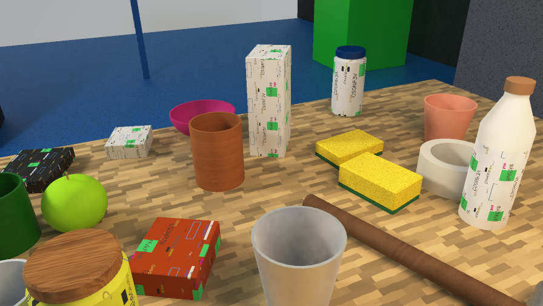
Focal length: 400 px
Measure the straight-line distance from pixel (270, 282) to pixel (22, 145). In inches, please.
Answer:
87.1
What's the distance from my viewpoint to the cup located at (298, 247) in inches?
Answer:
16.9
Need depth of the sponge located at (347, 147) from the camera. In inches, please.
Answer:
26.5
How far does pixel (270, 282) lie from the point of view of this shot in inches?
Answer:
14.3
How much further away from here is pixel (92, 149) than the box located at (40, 166) in inches?
Answer:
4.0
